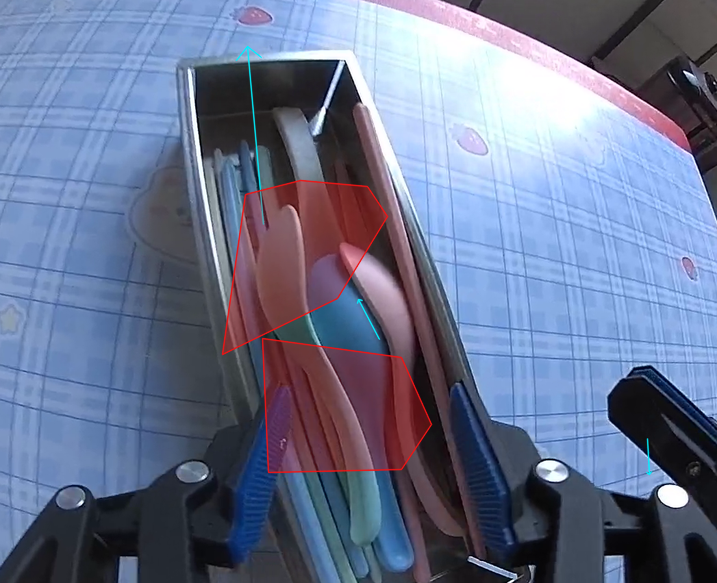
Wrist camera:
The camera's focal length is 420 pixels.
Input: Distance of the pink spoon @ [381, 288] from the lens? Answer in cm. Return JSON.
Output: {"result_cm": 17.5}
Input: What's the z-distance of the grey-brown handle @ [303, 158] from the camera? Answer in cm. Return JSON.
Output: {"result_cm": 20.2}
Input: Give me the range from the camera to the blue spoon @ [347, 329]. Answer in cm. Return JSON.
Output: {"result_cm": 17.0}
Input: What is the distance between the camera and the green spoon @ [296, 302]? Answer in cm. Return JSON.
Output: {"result_cm": 16.9}
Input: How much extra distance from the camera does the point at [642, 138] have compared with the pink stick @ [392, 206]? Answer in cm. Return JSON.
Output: {"result_cm": 18.6}
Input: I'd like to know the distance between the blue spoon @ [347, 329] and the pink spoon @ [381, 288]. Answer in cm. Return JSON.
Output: {"result_cm": 2.2}
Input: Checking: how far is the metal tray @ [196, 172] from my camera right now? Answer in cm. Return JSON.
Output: {"result_cm": 16.1}
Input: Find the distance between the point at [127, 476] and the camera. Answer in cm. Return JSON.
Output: {"result_cm": 15.1}
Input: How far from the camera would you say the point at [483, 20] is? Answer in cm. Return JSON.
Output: {"result_cm": 33.9}
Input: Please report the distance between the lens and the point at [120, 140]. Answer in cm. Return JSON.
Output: {"result_cm": 19.6}
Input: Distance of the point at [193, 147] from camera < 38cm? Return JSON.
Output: {"result": true}
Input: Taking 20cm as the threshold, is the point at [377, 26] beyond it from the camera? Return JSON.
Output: {"result": true}
